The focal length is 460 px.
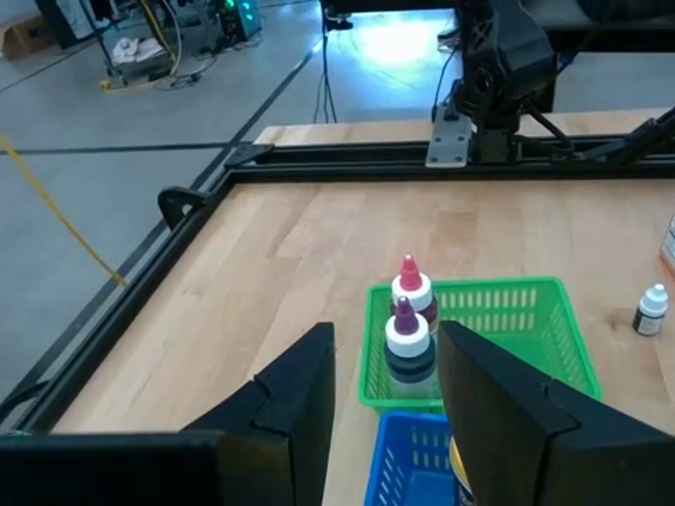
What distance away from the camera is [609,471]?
0.047 meters

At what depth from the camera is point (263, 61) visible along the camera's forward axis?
3.889 m

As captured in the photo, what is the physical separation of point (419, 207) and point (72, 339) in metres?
1.633

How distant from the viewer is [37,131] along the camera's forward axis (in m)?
3.539

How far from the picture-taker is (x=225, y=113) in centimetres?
315.2

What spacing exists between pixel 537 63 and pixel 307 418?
49.1cm

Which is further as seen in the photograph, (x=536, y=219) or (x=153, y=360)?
(x=536, y=219)

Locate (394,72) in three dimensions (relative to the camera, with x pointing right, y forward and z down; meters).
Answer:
(0.396, 3.165, -1.255)

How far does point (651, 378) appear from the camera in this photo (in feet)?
1.087

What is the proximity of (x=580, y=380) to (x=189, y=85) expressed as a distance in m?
4.021

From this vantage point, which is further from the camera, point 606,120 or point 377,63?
point 377,63

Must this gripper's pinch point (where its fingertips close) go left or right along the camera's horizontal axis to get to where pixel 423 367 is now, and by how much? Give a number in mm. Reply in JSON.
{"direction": "right", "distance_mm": 44}

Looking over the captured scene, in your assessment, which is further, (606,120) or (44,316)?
(44,316)

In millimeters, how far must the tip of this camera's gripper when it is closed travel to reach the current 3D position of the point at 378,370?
225

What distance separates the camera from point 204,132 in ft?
9.713

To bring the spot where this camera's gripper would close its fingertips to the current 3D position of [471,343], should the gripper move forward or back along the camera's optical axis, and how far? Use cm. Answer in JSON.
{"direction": "back", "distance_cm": 1.9}

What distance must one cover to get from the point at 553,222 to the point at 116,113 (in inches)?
148.63

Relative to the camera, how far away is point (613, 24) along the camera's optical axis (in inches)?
28.10

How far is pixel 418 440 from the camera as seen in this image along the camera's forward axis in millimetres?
289

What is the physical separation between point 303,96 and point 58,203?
1659 mm

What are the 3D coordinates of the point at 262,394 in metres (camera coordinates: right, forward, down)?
(-0.011, 0.069, 0.022)

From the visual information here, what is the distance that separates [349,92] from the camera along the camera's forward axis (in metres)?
3.043

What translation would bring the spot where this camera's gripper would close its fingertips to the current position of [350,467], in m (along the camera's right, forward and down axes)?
(-0.001, 0.214, 0.133)

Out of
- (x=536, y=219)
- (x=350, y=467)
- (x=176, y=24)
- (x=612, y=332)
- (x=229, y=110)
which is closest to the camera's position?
(x=350, y=467)

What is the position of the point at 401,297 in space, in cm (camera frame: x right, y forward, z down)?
(3.9, 27.4, 2.7)

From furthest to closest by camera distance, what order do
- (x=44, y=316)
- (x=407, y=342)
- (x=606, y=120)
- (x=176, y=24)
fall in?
(x=176, y=24), (x=44, y=316), (x=606, y=120), (x=407, y=342)

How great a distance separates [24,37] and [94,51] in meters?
0.852
